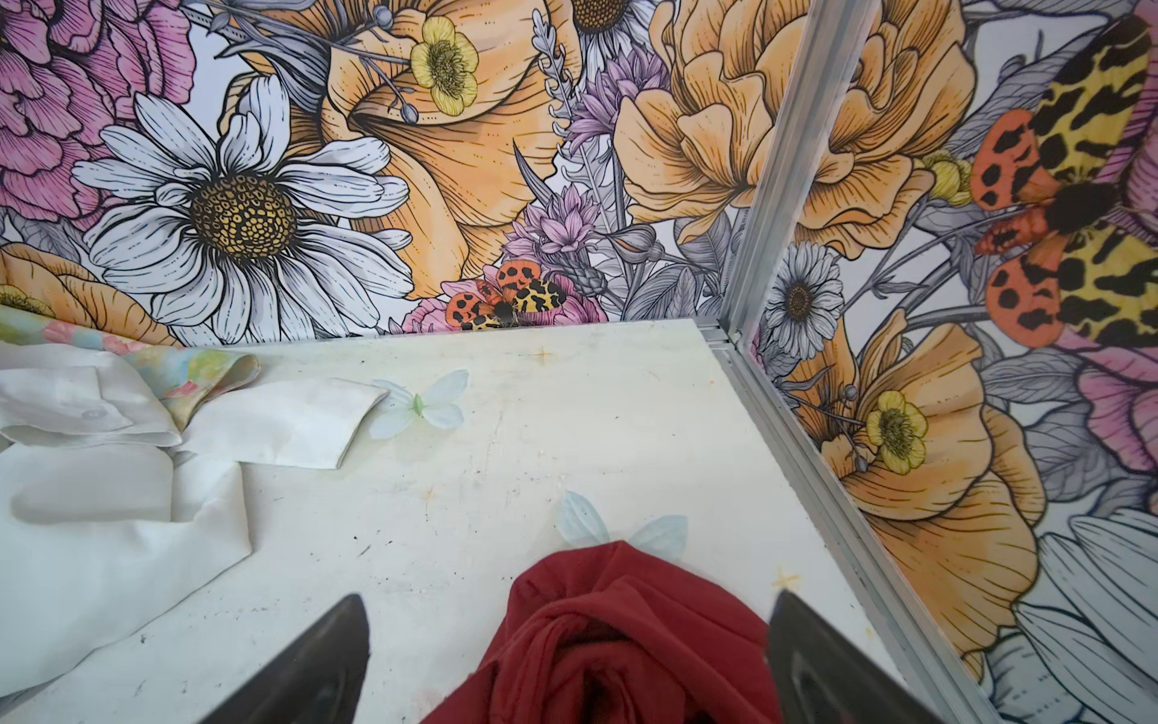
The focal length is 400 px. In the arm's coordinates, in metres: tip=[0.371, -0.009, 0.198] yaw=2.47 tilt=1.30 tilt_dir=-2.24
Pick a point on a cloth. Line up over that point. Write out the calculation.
Cloth: pixel (625, 642)
Spot straight below the gripper: (560, 714)
Gap right in the picture ≈ 0.028 m
Gap up in the picture ≈ 0.025 m
Picture right, in the arm's axes = (cos(yaw), sin(yaw)) = (cos(2.47), sin(2.47)) = (-0.783, 0.622)
Picture up, in the arm's axes = (-sin(yaw), cos(yaw)) = (-0.622, -0.783)
Move = gap right · picture right + gap up · picture up = 0.028 · (-0.783, 0.622) + 0.025 · (-0.622, -0.783) = (-0.037, -0.002) m
New position = tip + move = (0.371, -0.009) + (-0.037, -0.002) = (0.334, -0.011) m
Distance to move = √((-0.037)² + (-0.002)²) = 0.037 m
Already lined up (within 0.02 m)? 0.037 ≥ 0.02, so no
